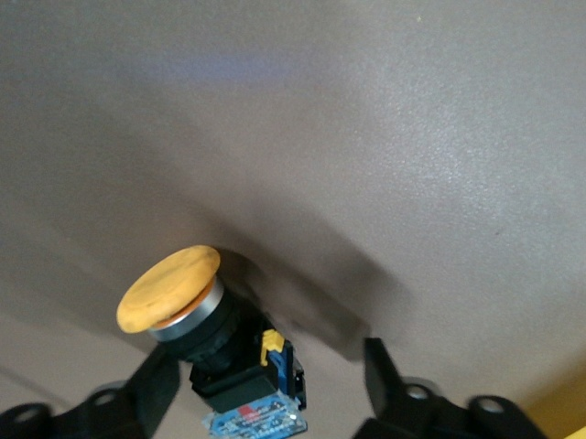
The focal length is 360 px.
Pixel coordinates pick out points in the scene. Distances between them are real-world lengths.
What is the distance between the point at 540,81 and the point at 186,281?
131mm

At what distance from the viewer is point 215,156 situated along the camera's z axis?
0.12 metres

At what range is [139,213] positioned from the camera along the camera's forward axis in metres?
0.13

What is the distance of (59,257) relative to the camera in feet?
0.45

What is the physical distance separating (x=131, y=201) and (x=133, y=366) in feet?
0.26

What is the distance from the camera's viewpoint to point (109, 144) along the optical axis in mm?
121

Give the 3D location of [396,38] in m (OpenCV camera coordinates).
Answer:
(0.031, -0.057, 0.110)

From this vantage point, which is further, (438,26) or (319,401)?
(319,401)

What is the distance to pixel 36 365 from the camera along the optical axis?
156 mm

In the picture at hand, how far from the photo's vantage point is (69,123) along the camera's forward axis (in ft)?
0.39

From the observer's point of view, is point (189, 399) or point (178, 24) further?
point (189, 399)

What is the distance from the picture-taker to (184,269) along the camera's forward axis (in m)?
0.12

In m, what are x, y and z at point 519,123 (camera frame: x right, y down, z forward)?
(0.076, -0.033, 0.118)

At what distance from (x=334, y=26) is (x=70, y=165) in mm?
101

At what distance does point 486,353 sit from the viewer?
0.502 ft

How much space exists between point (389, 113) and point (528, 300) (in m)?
0.10

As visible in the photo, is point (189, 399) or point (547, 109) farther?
point (189, 399)
